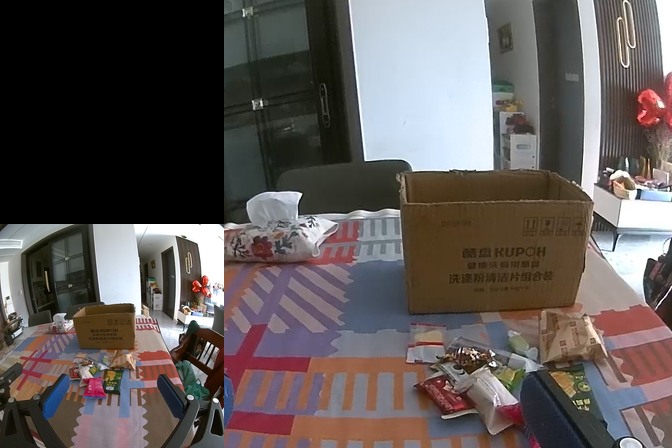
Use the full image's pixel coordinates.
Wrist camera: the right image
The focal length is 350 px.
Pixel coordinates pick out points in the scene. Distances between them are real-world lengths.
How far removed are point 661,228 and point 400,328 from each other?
2.587m

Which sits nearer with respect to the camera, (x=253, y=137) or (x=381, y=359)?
(x=381, y=359)

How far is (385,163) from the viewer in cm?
88.9

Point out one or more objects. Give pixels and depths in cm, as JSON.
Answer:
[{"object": "open brown cardboard box", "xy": [495, 246], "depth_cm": 39.9}, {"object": "floral tissue pouch", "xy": [280, 237], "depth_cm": 55.1}, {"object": "red packet", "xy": [444, 393], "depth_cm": 28.7}, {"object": "patterned tablecloth", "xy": [291, 342], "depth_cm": 36.6}, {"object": "tan paper packet", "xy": [571, 336], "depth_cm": 34.9}]

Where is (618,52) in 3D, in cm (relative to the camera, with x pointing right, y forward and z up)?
(133.5, 218.4, 130.8)

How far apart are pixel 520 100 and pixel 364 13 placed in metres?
2.993

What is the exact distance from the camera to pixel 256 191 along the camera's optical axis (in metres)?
1.601

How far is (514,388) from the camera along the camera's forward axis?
305 millimetres

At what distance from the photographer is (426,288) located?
41.4 cm

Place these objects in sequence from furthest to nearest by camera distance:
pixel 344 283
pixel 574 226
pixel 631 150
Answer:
pixel 631 150 → pixel 344 283 → pixel 574 226

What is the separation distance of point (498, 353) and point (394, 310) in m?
0.159

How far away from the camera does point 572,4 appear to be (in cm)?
246.6

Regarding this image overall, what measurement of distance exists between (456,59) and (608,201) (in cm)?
154.3

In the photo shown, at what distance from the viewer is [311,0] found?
1.302m

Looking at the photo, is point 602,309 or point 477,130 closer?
point 602,309

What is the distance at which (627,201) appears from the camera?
2187 millimetres

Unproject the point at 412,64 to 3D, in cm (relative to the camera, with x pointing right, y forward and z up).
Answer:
(-12.5, 141.6, 70.0)

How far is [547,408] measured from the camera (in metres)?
0.087
